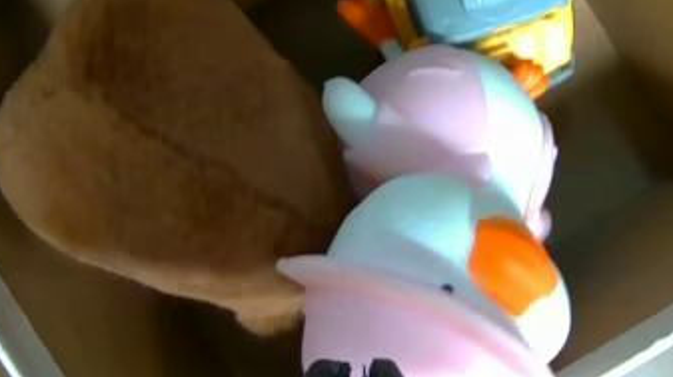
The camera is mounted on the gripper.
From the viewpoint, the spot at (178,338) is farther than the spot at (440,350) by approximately 4.3 in.
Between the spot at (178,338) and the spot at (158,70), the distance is 4.5 in.
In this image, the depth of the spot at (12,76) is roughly 8.6 in.
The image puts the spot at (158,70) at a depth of 5.6 in.
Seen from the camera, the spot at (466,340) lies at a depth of 4.5 in.
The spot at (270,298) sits 6.1 in from the camera.
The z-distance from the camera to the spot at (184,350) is 8.8 in.
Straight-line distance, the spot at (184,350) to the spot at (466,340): 5.3 in.
